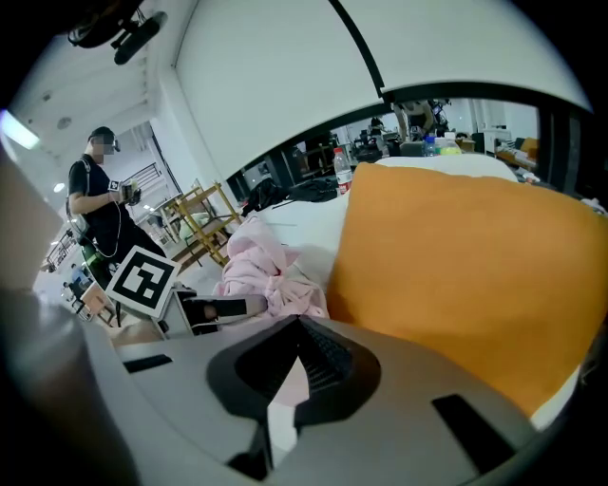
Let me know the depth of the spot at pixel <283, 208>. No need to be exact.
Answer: Approximately 892 mm.
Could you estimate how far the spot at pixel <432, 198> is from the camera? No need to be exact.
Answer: Approximately 138 mm.
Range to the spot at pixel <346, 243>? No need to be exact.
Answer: Approximately 290 mm.
